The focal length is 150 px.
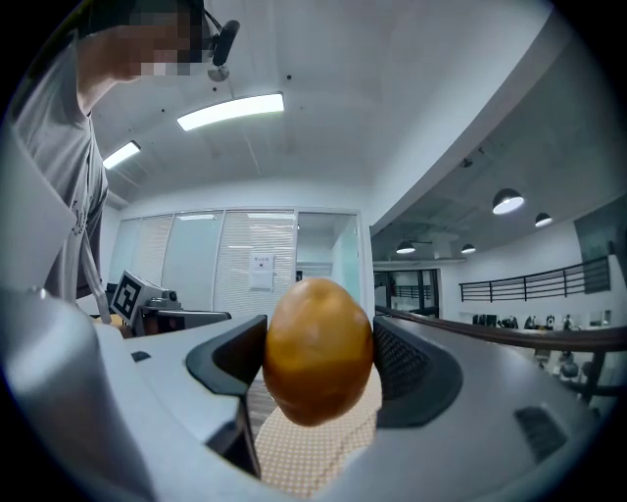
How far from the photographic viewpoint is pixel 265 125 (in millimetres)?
1921

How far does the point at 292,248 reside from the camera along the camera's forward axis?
78.48 inches

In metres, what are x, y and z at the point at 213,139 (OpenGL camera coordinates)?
(-1.903, 1.977, -2.014)

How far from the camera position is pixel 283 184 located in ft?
7.328

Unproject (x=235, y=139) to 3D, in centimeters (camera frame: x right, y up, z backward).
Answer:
(-145.9, 193.4, -210.3)

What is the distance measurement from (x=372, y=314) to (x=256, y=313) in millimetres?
1528

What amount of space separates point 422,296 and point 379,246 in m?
3.527

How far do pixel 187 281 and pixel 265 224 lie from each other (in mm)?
1489

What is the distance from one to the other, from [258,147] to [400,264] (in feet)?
19.109

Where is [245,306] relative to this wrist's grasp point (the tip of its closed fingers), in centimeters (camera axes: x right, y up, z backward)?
(-93.5, -71.8, -165.3)

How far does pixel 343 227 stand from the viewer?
259.2 cm

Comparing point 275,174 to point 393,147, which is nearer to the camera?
point 393,147

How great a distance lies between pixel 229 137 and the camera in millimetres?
2047

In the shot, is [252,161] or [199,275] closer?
[199,275]

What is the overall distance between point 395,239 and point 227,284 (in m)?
5.189

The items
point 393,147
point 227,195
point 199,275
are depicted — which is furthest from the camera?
point 227,195

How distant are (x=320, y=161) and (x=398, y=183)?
151.8cm

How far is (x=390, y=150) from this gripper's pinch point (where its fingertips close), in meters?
2.077

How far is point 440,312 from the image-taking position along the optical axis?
203.88 inches

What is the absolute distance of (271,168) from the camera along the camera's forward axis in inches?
90.99

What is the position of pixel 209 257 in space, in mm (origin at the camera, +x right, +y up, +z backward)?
(-1580, -141, -1884)

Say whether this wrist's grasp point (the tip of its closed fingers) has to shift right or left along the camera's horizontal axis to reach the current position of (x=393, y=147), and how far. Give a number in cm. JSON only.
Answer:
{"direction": "right", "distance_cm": 90.8}

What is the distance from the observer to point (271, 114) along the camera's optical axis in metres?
1.764

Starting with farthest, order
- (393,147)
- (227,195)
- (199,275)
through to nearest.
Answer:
(227,195) → (199,275) → (393,147)

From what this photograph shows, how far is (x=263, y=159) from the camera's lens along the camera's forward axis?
2.356 metres

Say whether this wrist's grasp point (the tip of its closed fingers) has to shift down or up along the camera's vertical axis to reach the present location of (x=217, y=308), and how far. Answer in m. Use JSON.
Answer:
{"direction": "down", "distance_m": 0.776}

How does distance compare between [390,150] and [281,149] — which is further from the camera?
[281,149]
